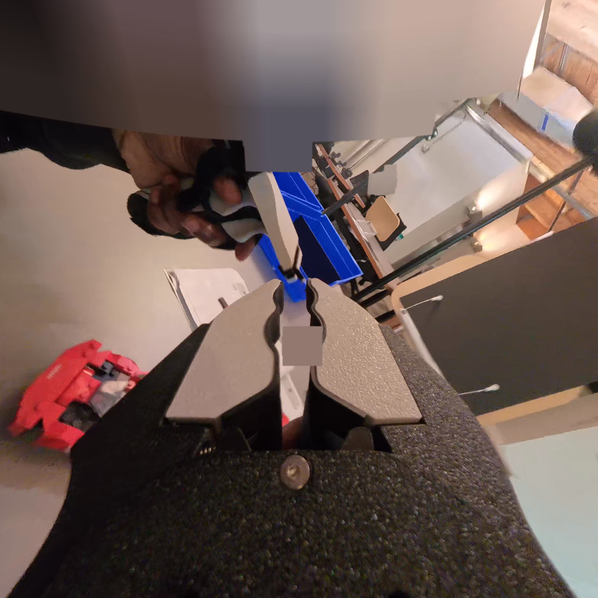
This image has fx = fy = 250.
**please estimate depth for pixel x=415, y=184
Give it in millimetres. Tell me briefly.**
The depth of pixel x=415, y=184 is 4885 mm.

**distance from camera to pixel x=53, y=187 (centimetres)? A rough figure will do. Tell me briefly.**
Pixel x=53, y=187 is at a depth of 26 cm.

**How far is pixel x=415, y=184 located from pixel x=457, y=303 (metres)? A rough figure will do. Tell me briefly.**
Measured point to point, pixel x=415, y=184 and pixel x=457, y=303 are 5.22 m apart.

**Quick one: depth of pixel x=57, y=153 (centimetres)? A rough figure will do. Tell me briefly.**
From the viewpoint of this photo, pixel x=57, y=153 is 19 cm away.

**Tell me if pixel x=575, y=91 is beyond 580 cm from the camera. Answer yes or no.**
no

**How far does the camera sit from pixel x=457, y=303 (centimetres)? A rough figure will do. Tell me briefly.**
In this image, the depth of pixel x=457, y=303 is roughly 57 cm.

